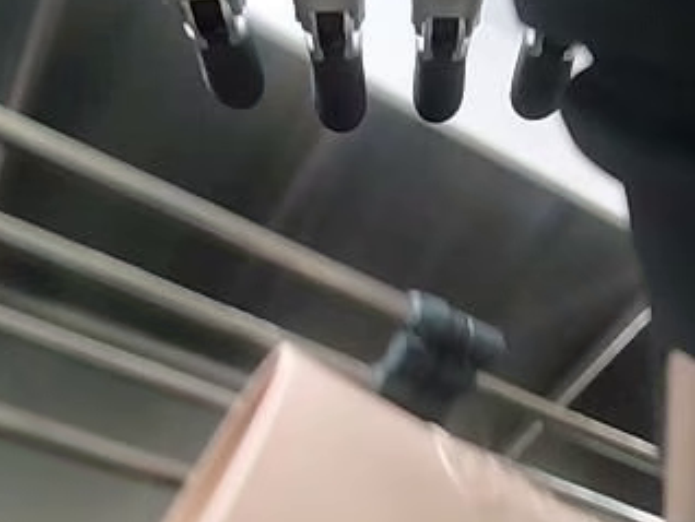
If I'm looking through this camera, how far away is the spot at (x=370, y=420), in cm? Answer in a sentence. The distance from the camera to the spot at (x=370, y=420) is 15.4 centimetres.
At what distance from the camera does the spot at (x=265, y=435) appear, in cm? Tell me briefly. The spot at (x=265, y=435) is at a depth of 13.5 centimetres.
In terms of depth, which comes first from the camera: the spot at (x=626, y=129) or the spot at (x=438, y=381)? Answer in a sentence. In the comparison between the spot at (x=626, y=129) and the spot at (x=438, y=381), the closer to the camera is the spot at (x=626, y=129).
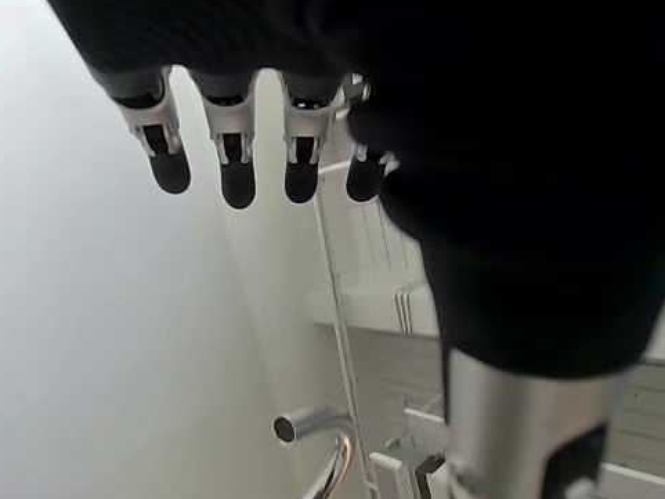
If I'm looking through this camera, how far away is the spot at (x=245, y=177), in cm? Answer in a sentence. The distance from the camera to the spot at (x=245, y=177) is 18.3 centimetres.
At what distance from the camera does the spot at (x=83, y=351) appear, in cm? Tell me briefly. The spot at (x=83, y=351) is at a depth of 87.0 centimetres.
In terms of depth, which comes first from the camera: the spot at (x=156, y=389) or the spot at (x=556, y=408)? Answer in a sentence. In the comparison between the spot at (x=156, y=389) and the spot at (x=556, y=408), the closer to the camera is the spot at (x=556, y=408).
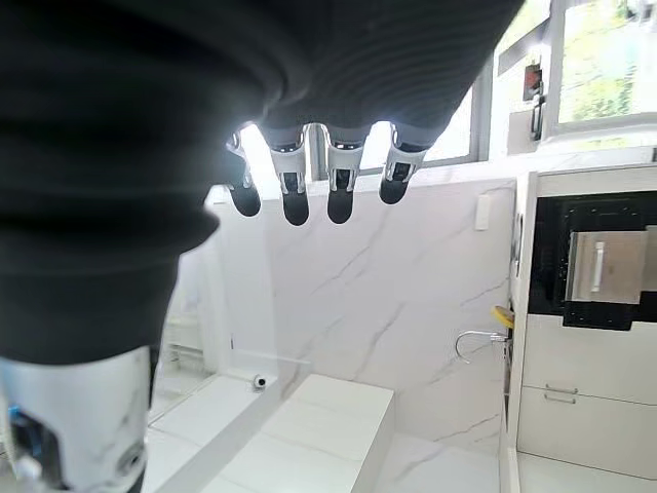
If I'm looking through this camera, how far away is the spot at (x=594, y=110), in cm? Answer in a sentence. The distance from the camera to the spot at (x=594, y=110) is 144.9 centimetres.
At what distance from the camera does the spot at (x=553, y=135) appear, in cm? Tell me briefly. The spot at (x=553, y=135) is at a depth of 139.0 centimetres.
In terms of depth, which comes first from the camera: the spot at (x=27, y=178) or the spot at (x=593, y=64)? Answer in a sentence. In the comparison between the spot at (x=27, y=178) and the spot at (x=593, y=64), the closer to the camera is the spot at (x=27, y=178).
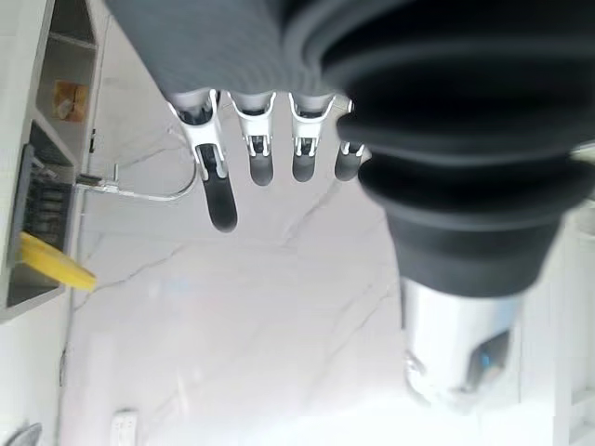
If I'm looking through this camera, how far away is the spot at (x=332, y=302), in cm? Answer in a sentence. The distance from the camera to the spot at (x=332, y=302) is 121.3 centimetres.
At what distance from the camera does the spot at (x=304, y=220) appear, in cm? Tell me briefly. The spot at (x=304, y=220) is at a depth of 116.4 centimetres.
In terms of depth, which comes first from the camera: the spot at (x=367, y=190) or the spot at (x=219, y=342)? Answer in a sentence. In the comparison between the spot at (x=367, y=190) and the spot at (x=219, y=342), the closer to the camera is the spot at (x=367, y=190).
